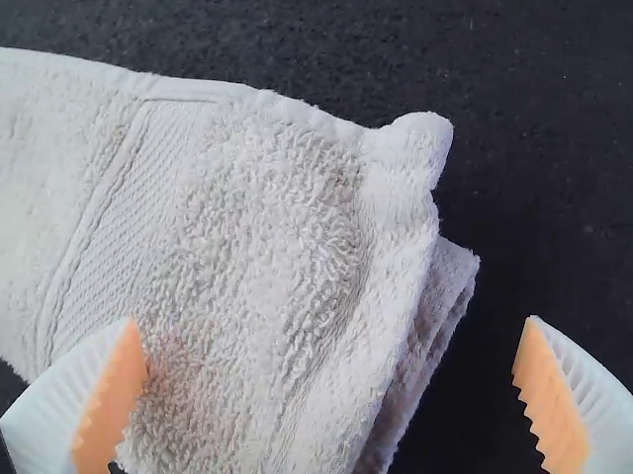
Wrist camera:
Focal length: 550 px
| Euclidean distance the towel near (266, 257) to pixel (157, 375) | 40 millimetres |
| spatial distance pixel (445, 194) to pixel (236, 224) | 50 millimetres |
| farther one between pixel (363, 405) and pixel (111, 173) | pixel (111, 173) |
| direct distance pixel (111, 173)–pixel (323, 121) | 60 millimetres |
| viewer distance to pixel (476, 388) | 122 millimetres |
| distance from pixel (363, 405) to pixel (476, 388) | 34 millimetres |
